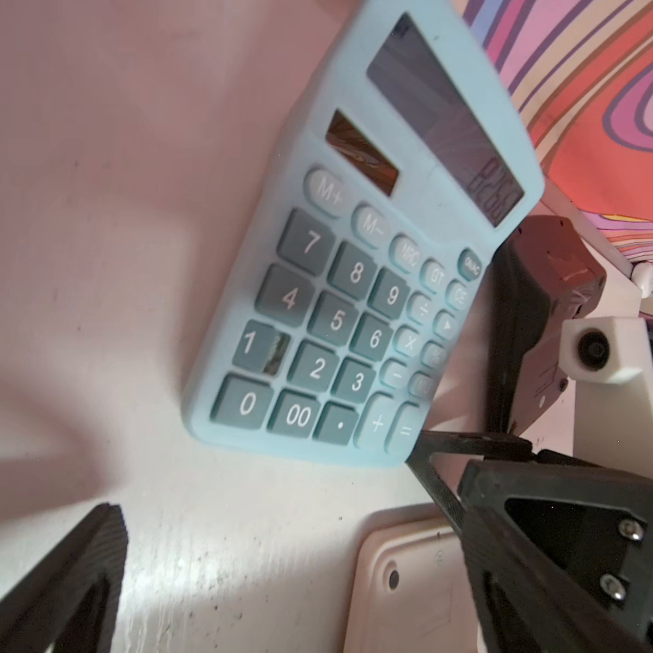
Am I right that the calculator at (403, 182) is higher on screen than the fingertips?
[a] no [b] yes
b
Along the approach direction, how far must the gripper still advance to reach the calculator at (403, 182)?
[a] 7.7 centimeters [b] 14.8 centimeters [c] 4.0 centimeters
a
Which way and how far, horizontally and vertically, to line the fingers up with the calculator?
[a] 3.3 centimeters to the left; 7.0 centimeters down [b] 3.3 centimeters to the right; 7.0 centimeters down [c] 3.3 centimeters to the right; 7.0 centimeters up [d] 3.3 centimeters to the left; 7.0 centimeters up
c
